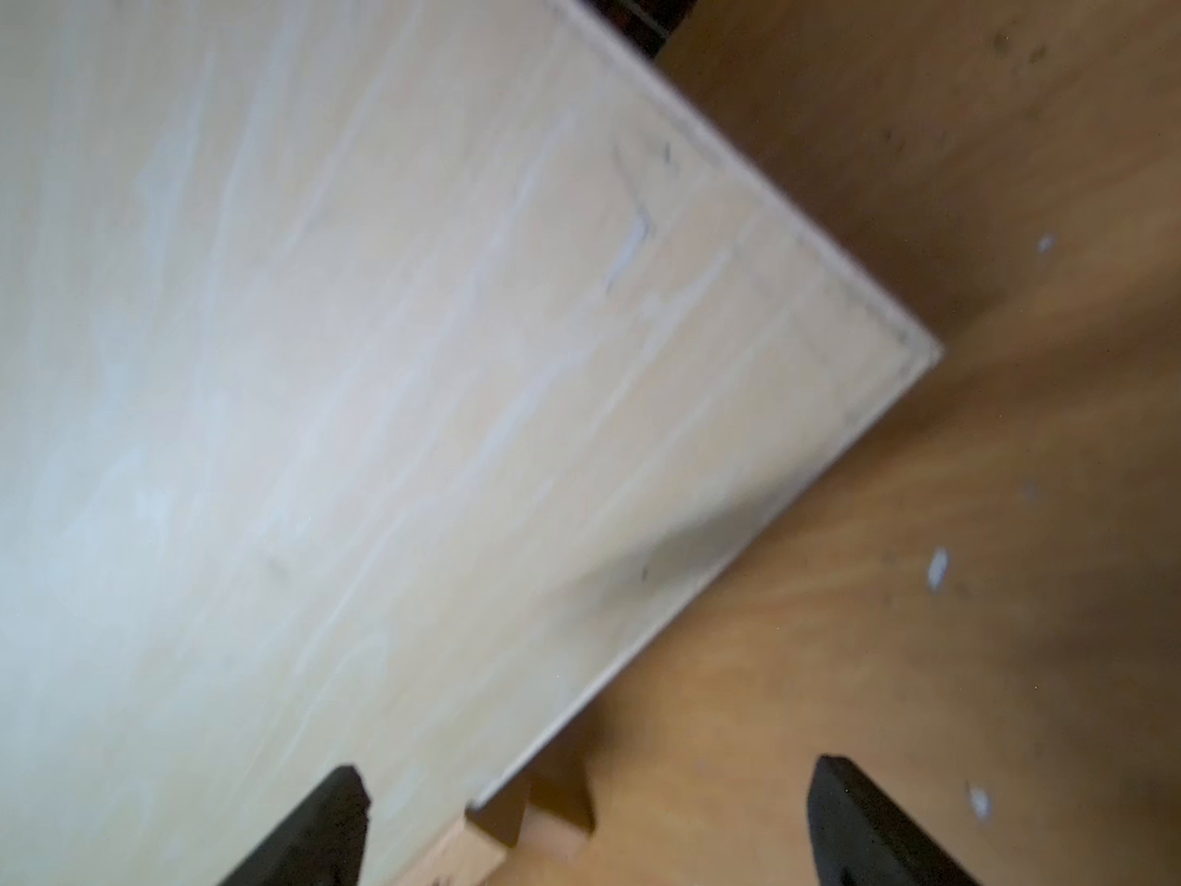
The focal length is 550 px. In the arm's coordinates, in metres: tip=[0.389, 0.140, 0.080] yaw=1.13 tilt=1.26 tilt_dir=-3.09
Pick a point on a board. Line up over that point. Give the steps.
Board: at (327, 353)
Where the gripper would land: (838, 809)
Offset right in the picture ≈ -0.025 m
Offset up in the picture ≈ 0.084 m
Picture right, in the arm's axes = (cos(yaw), sin(yaw)) = (cos(1.13), sin(1.13)) = (0.427, 0.904)
Picture up, in the arm's axes = (-sin(yaw), cos(yaw)) = (-0.904, 0.427)
Move = offset right · picture right + offset up · picture up = -0.025 · (0.427, 0.904) + 0.084 · (-0.904, 0.427) = (-0.087, 0.013) m
New position = tip + move = (0.389, 0.140) + (-0.087, 0.013) = (0.302, 0.153) m
Distance to move = √((-0.087)² + 0.013²) = 0.088 m
Lined up before the move (within 0.02 m)? 0.088 ≥ 0.02, so no
